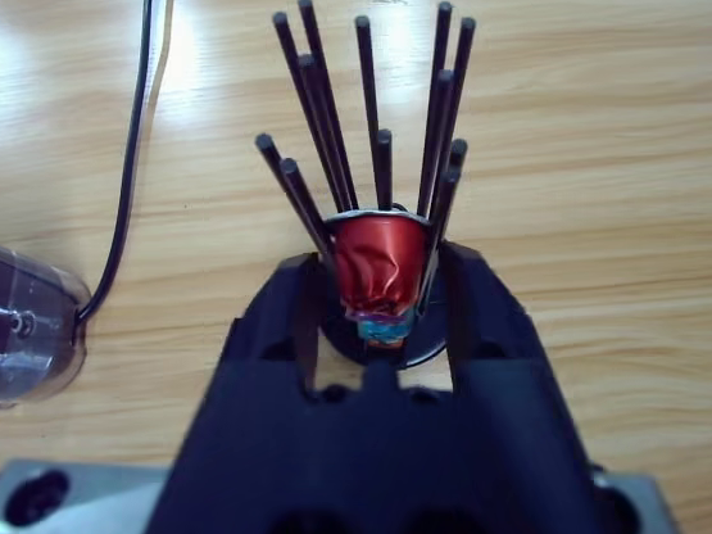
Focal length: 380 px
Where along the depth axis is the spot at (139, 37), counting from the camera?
about 36.7 cm
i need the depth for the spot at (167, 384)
about 26.8 cm
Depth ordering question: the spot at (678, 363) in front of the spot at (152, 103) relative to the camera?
yep
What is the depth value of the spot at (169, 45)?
about 36.1 cm
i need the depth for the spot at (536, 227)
about 28.1 cm
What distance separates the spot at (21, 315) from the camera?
about 23.2 cm
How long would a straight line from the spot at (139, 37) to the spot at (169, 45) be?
about 3.3 cm
